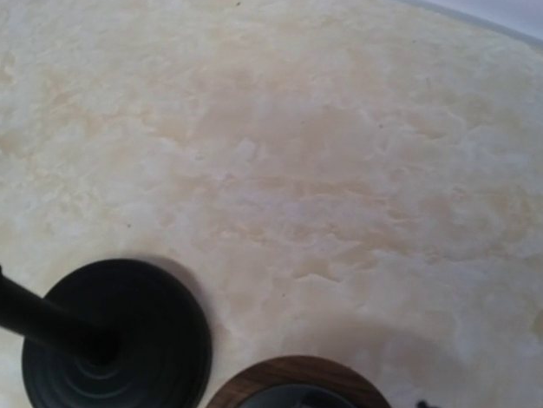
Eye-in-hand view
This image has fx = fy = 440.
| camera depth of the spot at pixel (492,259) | 25.2 centimeters. |
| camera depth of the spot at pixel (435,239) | 26.1 centimeters. |
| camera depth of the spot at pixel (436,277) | 25.0 centimeters. |
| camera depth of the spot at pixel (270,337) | 24.1 centimeters. |
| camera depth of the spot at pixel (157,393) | 21.3 centimeters. |
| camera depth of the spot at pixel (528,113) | 30.2 centimeters. |
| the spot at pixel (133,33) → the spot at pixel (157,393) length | 30.3 centimeters. |
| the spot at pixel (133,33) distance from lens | 37.2 centimeters. |
